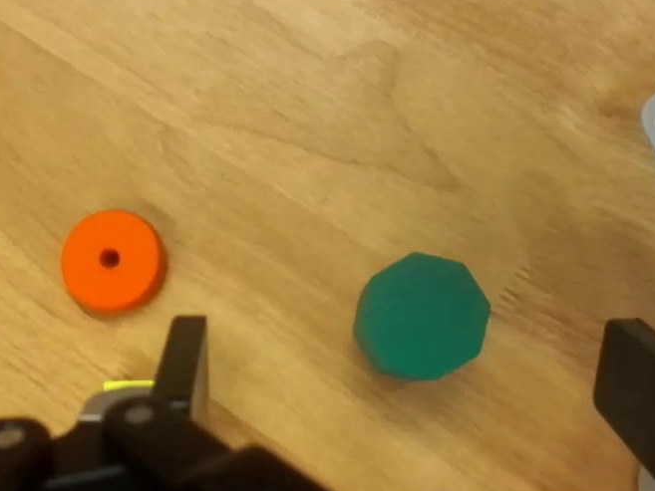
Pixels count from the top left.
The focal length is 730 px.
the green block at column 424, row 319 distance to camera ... 22.4 centimeters
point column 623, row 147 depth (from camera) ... 27.7 centimeters
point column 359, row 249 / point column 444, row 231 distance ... 3.1 centimeters
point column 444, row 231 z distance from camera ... 27.0 centimeters
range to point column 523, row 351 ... 26.3 centimeters
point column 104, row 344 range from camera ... 25.9 centimeters
